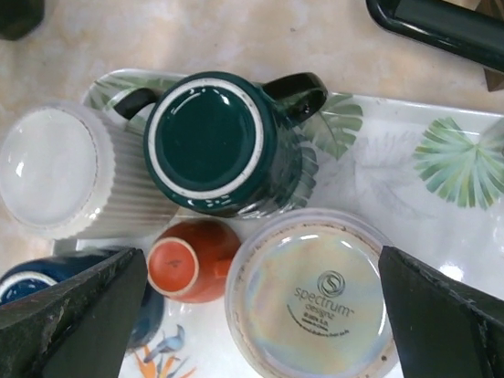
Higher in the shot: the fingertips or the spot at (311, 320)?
The fingertips.

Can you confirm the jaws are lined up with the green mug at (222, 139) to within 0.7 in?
No.

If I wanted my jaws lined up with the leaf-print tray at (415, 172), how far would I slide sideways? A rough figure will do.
Right by 11 cm.

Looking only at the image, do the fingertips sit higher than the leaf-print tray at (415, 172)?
No.

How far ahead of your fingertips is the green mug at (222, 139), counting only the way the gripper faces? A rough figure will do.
About 9 cm.

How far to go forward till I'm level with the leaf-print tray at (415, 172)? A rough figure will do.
About 12 cm.

